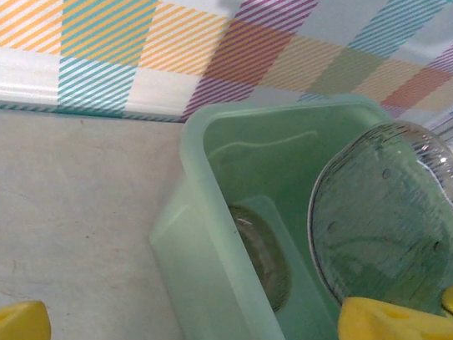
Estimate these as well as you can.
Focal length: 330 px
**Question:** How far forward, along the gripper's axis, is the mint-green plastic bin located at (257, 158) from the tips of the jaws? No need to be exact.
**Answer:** 10 inches

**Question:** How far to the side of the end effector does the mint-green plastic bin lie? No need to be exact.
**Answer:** 3 inches right

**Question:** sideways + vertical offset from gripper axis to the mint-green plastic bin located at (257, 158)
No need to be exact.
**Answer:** 3 inches right and 2 inches down

